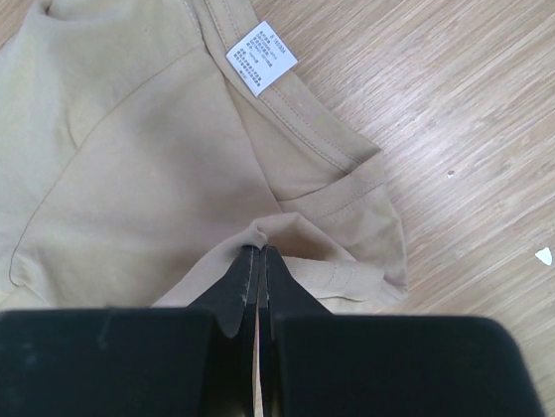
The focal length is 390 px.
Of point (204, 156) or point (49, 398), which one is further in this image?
point (204, 156)

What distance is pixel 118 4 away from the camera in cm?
22.1

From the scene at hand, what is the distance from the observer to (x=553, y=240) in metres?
0.262

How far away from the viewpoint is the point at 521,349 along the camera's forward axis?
11.19 inches

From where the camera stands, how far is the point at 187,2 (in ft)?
0.715

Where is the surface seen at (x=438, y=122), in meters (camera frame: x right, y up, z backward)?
(0.099, 0.053, -0.241)

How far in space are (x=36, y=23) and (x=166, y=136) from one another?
0.308 ft

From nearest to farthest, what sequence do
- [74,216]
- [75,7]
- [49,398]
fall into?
[49,398] < [75,7] < [74,216]

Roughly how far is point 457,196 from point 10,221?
297mm

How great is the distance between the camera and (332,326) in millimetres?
35

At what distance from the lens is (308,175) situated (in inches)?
9.75

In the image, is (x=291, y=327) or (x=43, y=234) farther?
(x=43, y=234)

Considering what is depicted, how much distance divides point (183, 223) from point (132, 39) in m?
0.117

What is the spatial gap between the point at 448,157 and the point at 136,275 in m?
0.221

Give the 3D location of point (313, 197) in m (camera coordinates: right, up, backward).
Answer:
(0.022, 0.007, -0.248)

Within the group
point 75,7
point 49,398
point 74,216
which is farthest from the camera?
point 74,216

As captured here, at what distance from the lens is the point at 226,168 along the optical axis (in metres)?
0.248

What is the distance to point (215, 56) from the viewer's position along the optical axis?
0.749 ft

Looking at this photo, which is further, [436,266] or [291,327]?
[436,266]

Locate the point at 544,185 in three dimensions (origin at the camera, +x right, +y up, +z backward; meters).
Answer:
(0.171, 0.015, -0.252)

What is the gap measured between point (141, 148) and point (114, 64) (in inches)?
2.07

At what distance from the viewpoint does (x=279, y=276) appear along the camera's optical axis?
11.1cm
